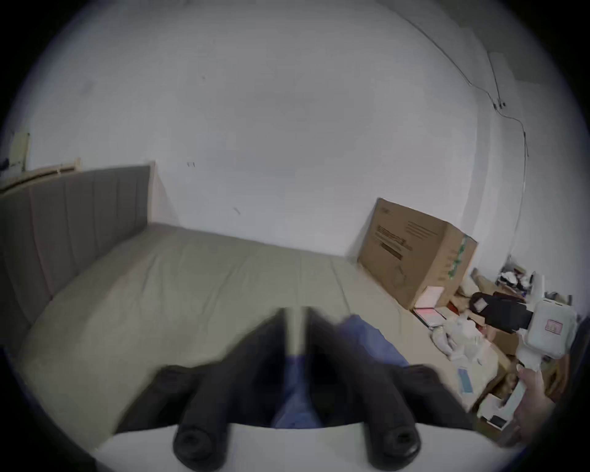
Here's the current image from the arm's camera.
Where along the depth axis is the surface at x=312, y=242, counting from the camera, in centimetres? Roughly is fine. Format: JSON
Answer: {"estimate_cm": 118}
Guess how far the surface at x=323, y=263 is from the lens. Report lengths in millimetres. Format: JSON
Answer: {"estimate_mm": 1045}
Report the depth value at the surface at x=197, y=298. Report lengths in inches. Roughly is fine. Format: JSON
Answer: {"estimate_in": 19}
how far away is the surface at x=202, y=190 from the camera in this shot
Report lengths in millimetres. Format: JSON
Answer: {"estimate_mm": 914}
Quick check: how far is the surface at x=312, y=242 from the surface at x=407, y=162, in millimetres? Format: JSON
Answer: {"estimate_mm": 980}
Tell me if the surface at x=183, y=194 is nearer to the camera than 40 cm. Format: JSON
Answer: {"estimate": false}
